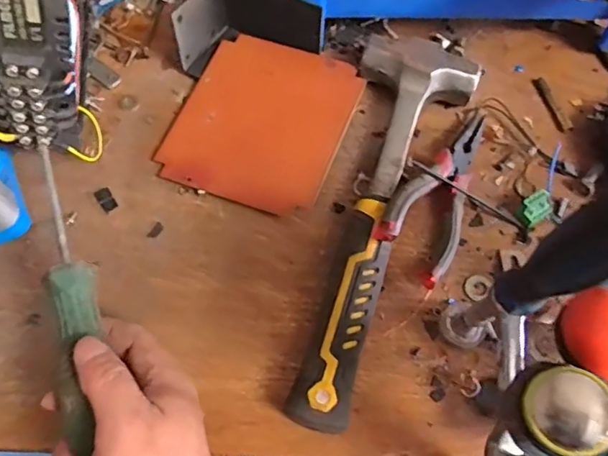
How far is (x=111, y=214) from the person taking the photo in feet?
1.29

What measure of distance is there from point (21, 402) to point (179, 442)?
15.2 centimetres

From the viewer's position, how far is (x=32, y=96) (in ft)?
1.06

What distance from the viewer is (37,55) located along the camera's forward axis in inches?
12.46

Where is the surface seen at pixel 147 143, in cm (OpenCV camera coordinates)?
(-12.0, -6.5, 42.2)

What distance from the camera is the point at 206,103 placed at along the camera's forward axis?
0.43 metres

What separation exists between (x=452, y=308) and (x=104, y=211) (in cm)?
25.3

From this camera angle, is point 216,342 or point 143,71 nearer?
point 216,342

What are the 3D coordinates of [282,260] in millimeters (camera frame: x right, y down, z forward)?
(-15, 22, 380)

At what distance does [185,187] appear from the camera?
1.329 feet

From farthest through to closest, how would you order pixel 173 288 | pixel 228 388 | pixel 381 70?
1. pixel 381 70
2. pixel 173 288
3. pixel 228 388

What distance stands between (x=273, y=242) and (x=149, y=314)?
96 millimetres

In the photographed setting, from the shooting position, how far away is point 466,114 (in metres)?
0.44

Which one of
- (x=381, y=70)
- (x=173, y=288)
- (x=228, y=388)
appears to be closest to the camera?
(x=228, y=388)

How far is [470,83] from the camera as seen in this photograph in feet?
1.38

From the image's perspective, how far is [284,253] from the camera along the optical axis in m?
0.38

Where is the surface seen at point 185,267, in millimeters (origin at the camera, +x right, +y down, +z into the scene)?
(-82, 28, 379)

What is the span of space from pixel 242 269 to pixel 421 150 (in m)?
0.17

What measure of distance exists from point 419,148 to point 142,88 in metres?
0.23

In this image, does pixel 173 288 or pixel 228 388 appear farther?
pixel 173 288

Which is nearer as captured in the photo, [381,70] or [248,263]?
[248,263]

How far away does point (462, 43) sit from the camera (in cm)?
47.2

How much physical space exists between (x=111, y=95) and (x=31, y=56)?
12.4 cm
